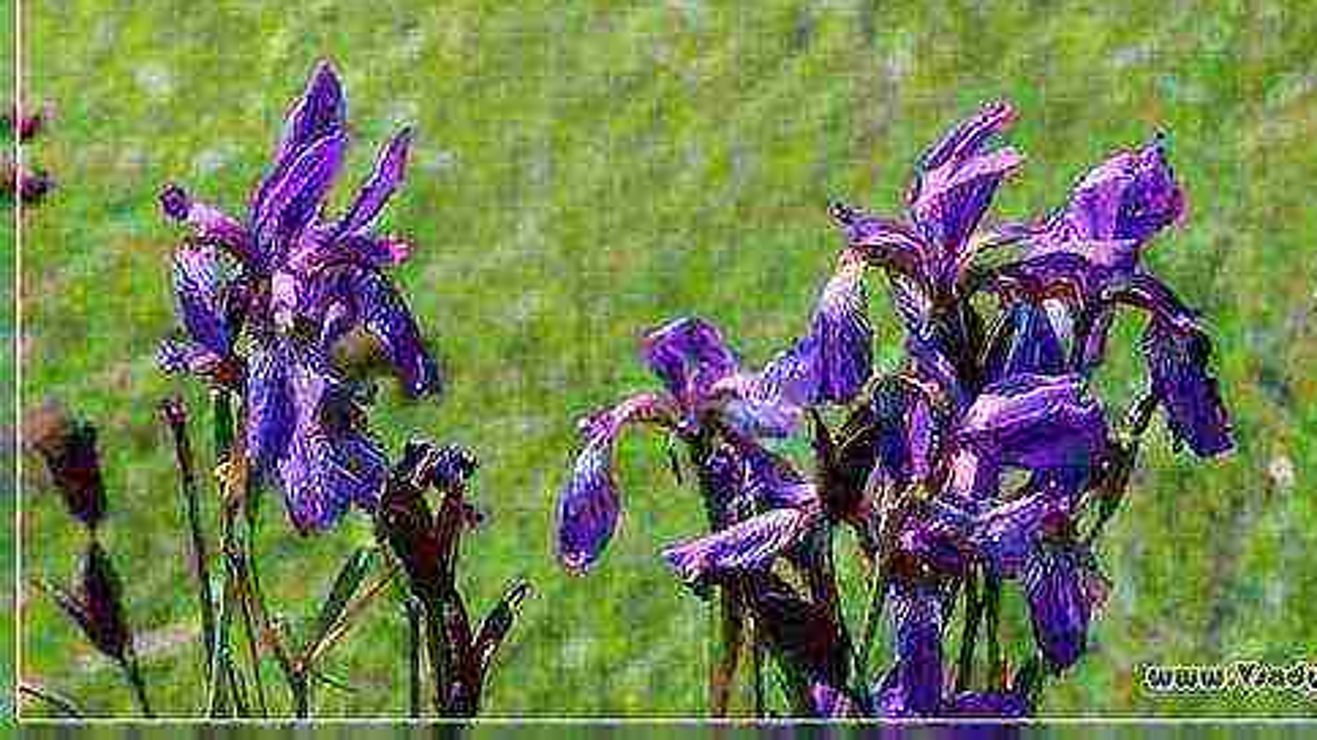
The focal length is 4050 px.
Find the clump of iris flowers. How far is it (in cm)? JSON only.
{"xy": [923, 442], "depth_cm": 89.0}
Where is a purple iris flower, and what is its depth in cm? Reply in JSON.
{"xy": [297, 308], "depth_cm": 93.3}
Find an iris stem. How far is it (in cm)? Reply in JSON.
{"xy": [194, 526], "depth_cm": 94.1}
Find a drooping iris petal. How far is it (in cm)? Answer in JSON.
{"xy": [597, 482], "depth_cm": 94.2}
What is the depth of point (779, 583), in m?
0.90
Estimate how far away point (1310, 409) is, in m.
1.22
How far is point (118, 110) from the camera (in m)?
1.23
